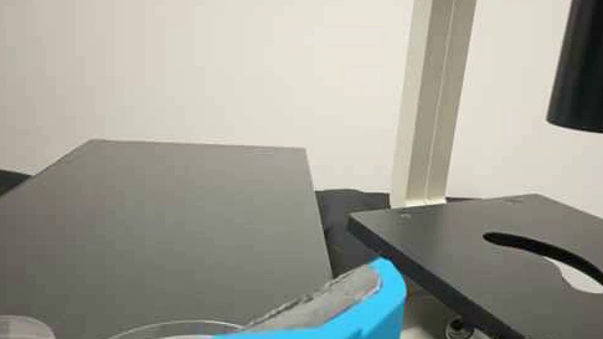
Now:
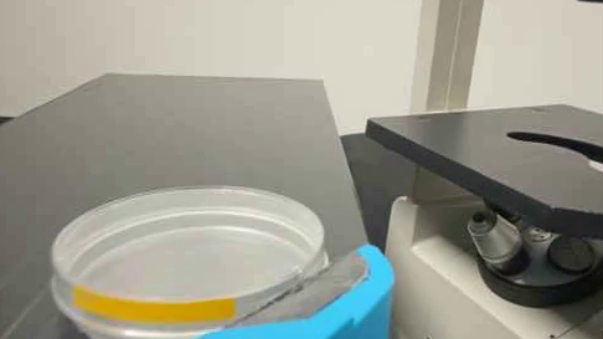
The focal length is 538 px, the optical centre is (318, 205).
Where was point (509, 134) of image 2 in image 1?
[485, 236]
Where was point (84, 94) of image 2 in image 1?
[70, 171]
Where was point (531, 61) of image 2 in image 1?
[507, 123]
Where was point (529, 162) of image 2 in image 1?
[504, 275]
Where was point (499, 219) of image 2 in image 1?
[477, 331]
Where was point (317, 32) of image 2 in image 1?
[300, 92]
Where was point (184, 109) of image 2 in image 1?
[169, 188]
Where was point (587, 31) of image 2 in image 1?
hidden
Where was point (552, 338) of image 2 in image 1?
out of view
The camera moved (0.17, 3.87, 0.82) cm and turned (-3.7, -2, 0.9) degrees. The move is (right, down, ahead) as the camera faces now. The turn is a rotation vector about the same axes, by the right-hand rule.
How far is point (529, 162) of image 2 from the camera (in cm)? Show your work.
Match in image 1: (504, 275)
Lens distortion: small
Corrected for the turn = (504, 275) rotated by (3.7, 2, -0.9) degrees = (525, 237)
Shift in y = 237 - 162 = 75 px
Pixels from centre = 237 - 205 = 32 px
Depth = (focal length * move down - pixels from centre * move ahead) / shift = (538 * 3.87 - 32 * 0.82) / 75 = (2082.06 - 26.24) / 75 = 2055.82 / 75 = 27.4 cm
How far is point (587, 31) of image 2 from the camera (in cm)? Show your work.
Match in image 1: hidden, so can't triangulate
Estimated depth ~ 100.9 cm
